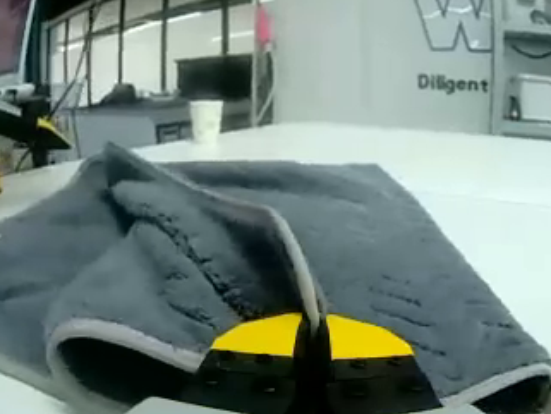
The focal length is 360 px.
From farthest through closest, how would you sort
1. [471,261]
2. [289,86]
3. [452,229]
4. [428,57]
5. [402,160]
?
[289,86] → [428,57] → [402,160] → [452,229] → [471,261]

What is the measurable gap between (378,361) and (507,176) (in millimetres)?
470

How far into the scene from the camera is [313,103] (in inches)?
107.24

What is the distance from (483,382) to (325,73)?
9.016 ft

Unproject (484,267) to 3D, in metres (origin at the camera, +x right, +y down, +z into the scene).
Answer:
(0.140, 0.046, 0.216)

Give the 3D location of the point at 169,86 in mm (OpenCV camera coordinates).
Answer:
(-1364, -1472, 4271)

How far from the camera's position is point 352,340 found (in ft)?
0.324

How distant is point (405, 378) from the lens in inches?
3.21

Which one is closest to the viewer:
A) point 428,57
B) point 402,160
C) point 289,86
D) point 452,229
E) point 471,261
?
point 471,261

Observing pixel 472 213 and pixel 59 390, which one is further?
pixel 472 213

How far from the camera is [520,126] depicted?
1.678 m

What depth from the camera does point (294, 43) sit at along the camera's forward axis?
8.573 ft

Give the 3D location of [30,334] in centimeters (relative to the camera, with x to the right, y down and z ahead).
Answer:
(-12.3, 6.9, 14.5)

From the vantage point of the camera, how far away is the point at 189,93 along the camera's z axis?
154.12 inches

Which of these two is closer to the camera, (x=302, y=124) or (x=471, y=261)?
(x=471, y=261)

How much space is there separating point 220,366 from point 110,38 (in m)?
5.757

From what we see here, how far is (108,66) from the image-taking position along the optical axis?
4.795 metres

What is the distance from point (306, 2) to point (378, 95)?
923 millimetres

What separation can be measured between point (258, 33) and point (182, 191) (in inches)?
103.36

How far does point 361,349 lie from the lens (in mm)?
94

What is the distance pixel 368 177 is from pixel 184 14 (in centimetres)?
432.4

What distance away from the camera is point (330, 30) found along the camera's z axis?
248.8cm

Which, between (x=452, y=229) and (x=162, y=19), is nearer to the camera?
(x=452, y=229)
